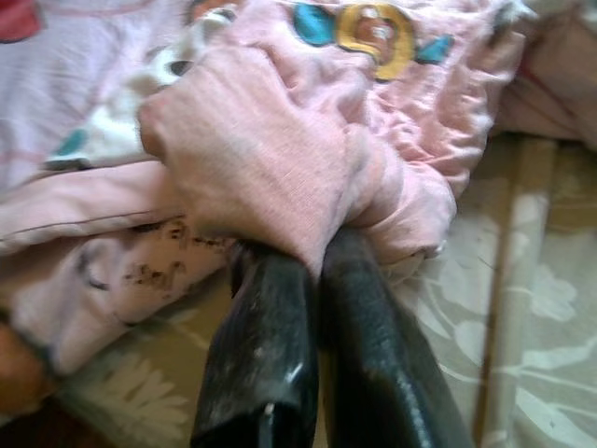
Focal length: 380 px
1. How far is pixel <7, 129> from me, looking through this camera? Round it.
It's about 0.34 meters away.
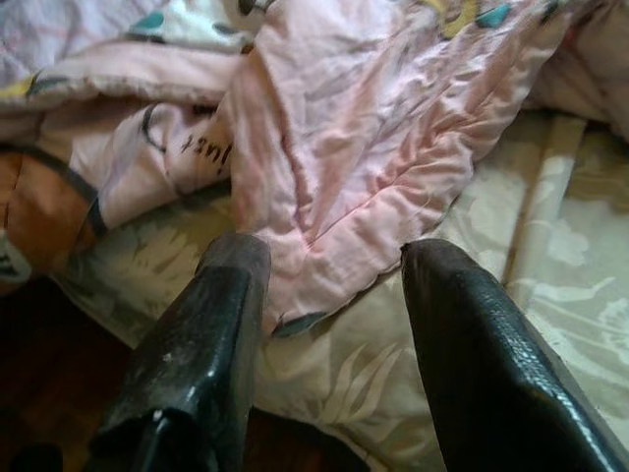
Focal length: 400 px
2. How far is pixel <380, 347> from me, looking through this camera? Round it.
It's about 0.27 meters away.
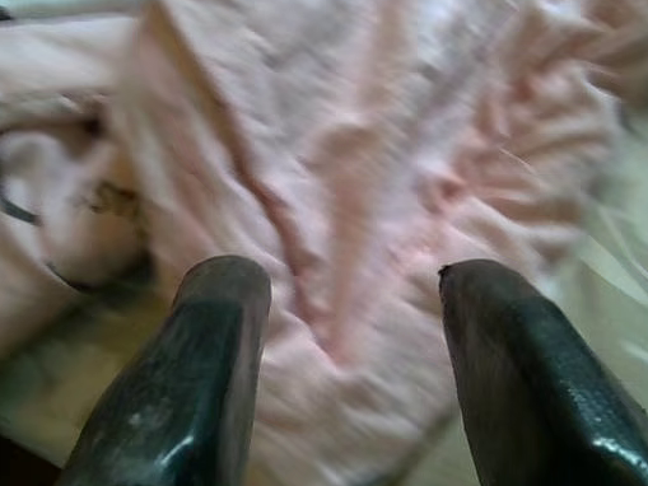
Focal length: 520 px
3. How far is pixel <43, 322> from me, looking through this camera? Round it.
It's about 0.20 meters away.
